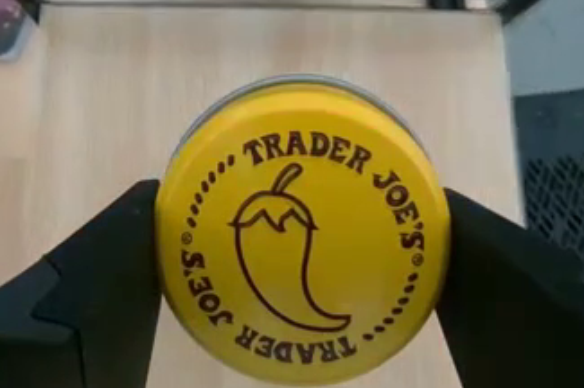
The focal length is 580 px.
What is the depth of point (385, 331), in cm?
9.0
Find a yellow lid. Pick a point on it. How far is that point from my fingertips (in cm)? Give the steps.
Where the fingertips would meet: pixel (297, 210), depth ≈ 10.9 cm
Yellow lid: pixel (302, 255), depth ≈ 8.9 cm
Forward = object depth - fingertip depth = 8.9 - 10.9 = -2.0 cm
Right of the fingertips ≈ -0.1 cm
Down from the fingertips ≈ 0.3 cm
Distance = √(forward² + right² + down²) = √((-2.0)² + (-0.1)² + 0.3²) = 2.0 cm
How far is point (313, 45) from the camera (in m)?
0.24
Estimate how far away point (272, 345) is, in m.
0.09
